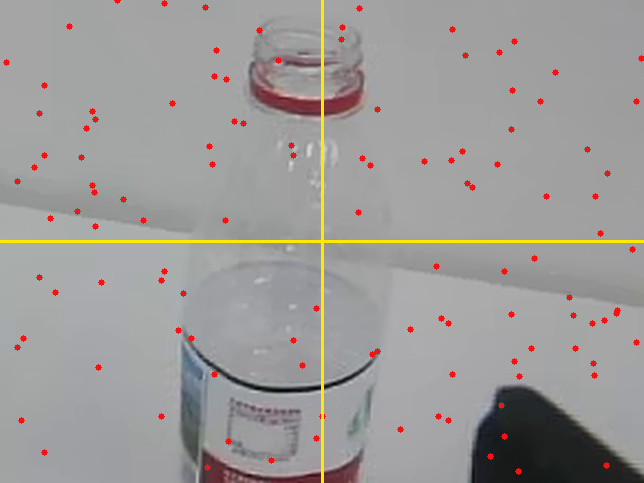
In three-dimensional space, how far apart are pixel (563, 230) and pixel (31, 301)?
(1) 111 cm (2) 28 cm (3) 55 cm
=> (2) 28 cm
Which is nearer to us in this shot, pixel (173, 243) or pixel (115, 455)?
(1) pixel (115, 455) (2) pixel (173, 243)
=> (1) pixel (115, 455)
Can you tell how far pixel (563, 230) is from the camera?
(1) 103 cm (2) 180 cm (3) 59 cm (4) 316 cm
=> (3) 59 cm
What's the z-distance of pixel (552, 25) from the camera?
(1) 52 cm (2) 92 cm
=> (1) 52 cm
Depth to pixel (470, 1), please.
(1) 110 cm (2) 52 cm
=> (2) 52 cm
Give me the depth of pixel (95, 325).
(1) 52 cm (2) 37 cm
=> (1) 52 cm
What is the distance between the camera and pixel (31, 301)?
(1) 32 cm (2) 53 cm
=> (2) 53 cm
